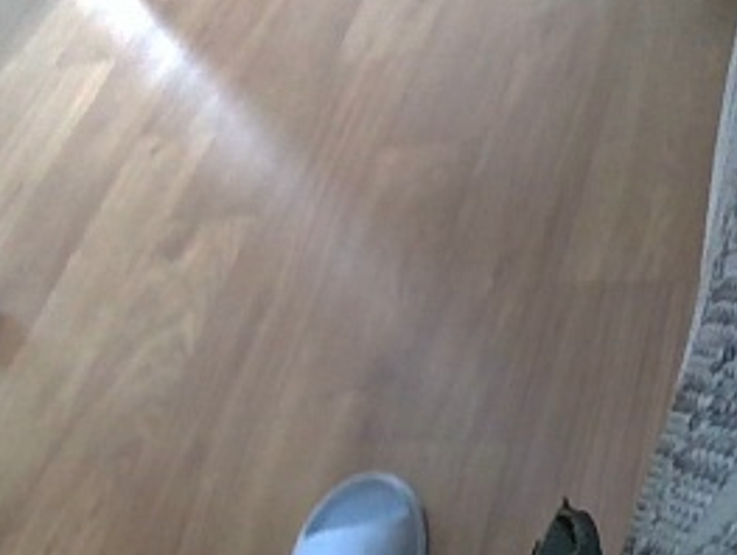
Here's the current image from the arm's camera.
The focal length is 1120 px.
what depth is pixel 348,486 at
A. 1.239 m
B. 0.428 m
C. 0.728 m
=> C.
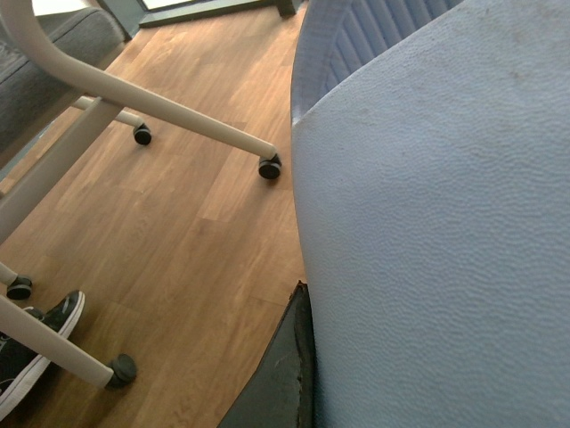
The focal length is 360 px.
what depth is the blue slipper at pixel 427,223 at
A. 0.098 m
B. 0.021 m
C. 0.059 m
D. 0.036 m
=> C.
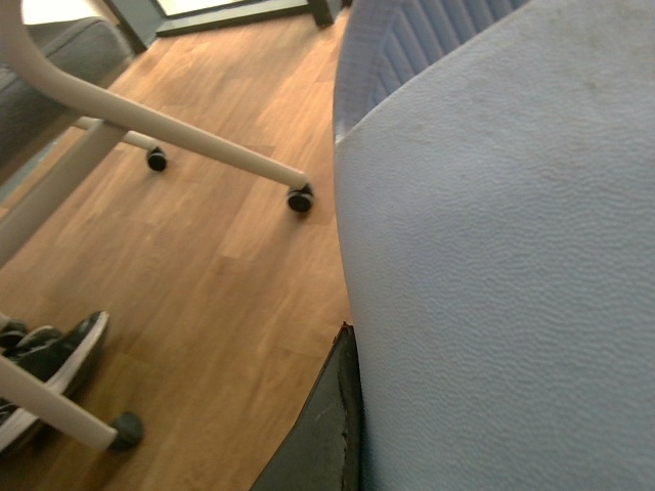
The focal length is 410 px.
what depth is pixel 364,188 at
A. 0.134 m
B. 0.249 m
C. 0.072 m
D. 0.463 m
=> C.
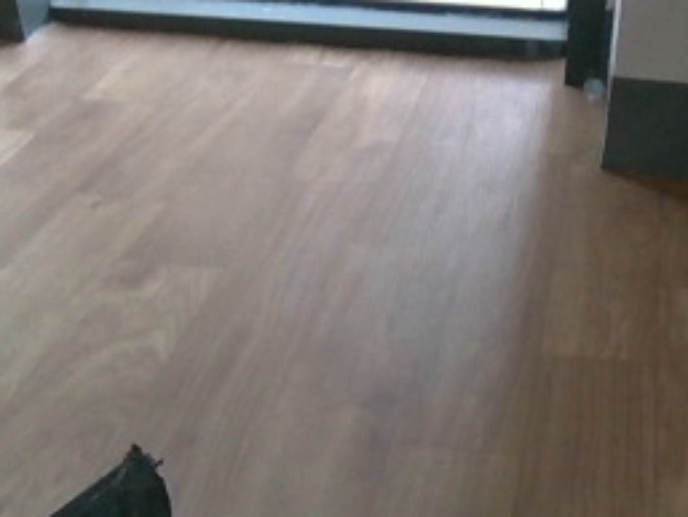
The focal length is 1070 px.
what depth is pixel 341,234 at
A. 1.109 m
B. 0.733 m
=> A.
